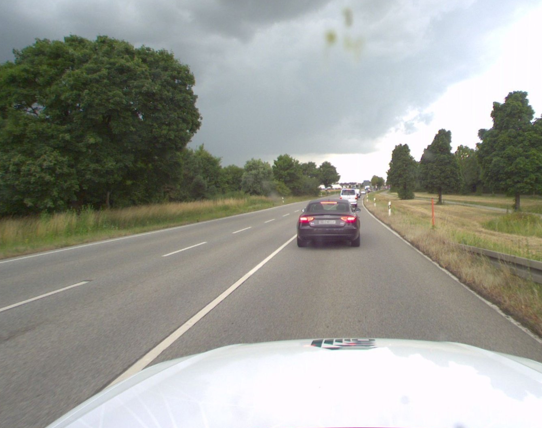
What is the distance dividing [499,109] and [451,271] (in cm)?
3006

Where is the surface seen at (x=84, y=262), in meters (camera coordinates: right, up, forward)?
(-4.23, -1.09, 10.15)

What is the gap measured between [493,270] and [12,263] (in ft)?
35.1

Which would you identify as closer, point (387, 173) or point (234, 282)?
point (234, 282)

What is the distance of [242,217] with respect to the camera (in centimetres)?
2773

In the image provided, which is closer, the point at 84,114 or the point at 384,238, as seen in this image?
the point at 384,238

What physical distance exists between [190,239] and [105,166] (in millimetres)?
8668

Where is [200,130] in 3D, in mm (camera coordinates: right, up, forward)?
(-4303, 5305, 25983)

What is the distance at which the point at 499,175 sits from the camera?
96.9 ft

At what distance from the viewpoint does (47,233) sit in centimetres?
1794

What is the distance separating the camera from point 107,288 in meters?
7.17

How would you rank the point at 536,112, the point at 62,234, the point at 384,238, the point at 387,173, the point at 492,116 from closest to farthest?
the point at 384,238 → the point at 62,234 → the point at 536,112 → the point at 492,116 → the point at 387,173

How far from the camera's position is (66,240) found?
15.8 m

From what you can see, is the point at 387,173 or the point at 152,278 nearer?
the point at 152,278

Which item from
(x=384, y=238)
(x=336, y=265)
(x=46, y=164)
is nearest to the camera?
(x=336, y=265)

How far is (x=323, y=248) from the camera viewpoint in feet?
36.1

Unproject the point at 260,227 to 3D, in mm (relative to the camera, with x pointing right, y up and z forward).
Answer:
(-349, -609, 18999)

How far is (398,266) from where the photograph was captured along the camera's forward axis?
25.9 feet

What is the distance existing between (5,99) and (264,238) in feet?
51.6

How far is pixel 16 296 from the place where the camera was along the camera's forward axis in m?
6.91

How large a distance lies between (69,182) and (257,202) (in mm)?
28965

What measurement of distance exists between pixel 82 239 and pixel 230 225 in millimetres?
6887

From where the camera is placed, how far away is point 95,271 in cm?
901
